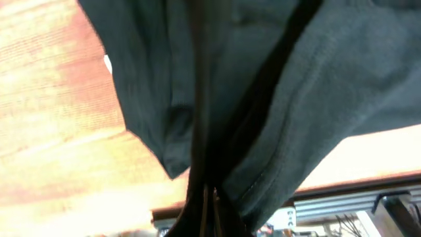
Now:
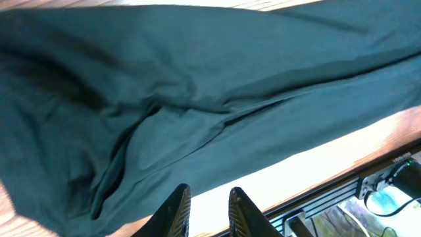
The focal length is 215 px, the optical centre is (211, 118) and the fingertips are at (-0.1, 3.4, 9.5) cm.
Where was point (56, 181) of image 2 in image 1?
[158, 104]
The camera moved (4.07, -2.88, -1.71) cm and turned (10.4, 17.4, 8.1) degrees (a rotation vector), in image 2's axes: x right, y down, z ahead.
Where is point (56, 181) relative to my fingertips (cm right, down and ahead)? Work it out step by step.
Match in image 1: (158, 104)
Lens distortion: small, but the point shifts too little to triangulate reliably
Estimated depth ≈ 23.1 cm
Right of the camera ≈ -16.9 cm
Down from the camera ≈ 6.8 cm
From the fingertips = (right, down, depth) - fingertips = (-16.9, 6.8, 23.1) - (-0.1, 3.4, 9.5) = (-16.8, 3.4, 13.6) cm
Between the fingers? no
